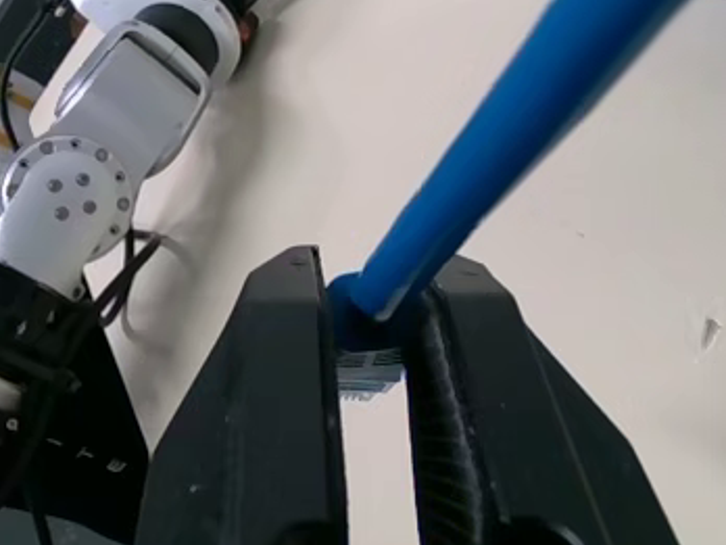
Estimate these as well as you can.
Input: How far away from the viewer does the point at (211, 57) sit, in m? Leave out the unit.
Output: 0.390
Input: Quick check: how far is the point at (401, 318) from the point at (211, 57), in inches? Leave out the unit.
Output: 13.1
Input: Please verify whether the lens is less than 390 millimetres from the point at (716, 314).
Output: Yes
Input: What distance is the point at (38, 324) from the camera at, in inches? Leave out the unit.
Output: 12.8
